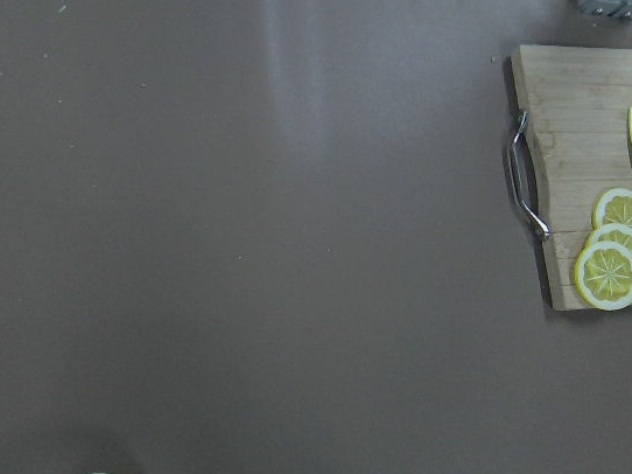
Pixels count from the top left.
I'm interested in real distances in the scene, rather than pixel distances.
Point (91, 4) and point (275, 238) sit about 0.24 m from each other.
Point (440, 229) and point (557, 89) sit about 0.18 m from each other.
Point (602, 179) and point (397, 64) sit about 0.21 m from each other.
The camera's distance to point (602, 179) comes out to 0.48 m.
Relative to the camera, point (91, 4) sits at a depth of 0.42 m.
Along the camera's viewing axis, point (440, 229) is 0.46 m out.
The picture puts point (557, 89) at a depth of 0.49 m.
